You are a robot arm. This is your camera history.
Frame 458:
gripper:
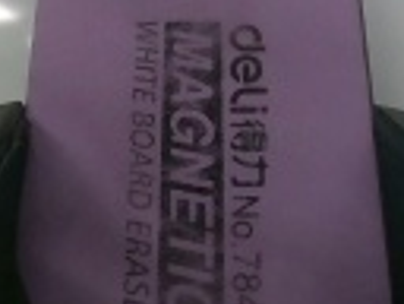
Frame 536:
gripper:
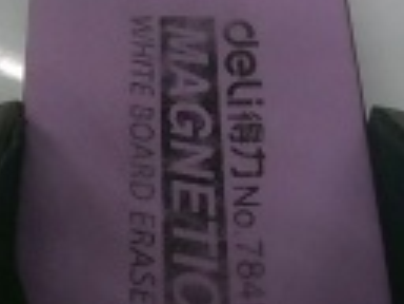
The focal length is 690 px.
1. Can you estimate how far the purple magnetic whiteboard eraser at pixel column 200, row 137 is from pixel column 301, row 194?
1.4 centimetres.
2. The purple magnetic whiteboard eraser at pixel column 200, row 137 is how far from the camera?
8.8 centimetres.
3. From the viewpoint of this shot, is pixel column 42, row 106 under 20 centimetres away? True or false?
True.
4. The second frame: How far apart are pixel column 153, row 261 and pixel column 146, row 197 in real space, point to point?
0.8 centimetres.
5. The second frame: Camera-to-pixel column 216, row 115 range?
8.9 centimetres.
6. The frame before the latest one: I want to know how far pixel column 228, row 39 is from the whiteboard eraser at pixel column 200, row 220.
2.4 centimetres.
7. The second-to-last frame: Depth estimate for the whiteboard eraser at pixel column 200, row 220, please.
8.4 centimetres.
